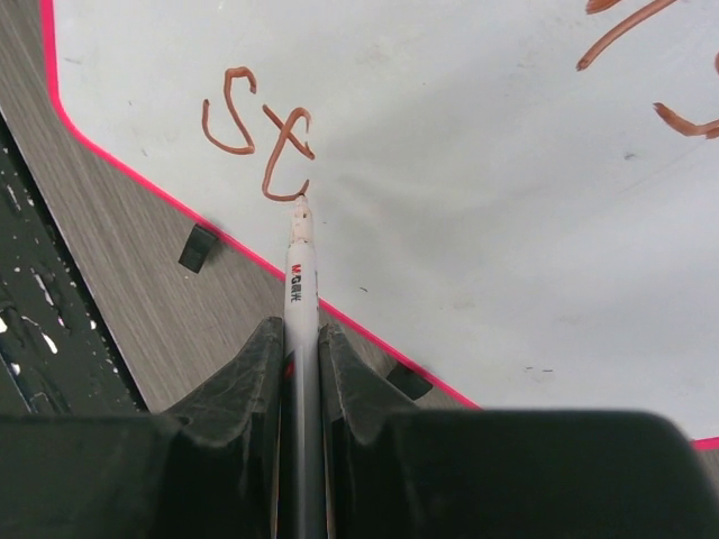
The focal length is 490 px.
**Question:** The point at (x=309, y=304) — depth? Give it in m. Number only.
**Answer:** 0.139

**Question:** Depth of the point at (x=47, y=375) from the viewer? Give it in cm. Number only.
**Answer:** 28.1

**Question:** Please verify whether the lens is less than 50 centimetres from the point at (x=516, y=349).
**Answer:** Yes.

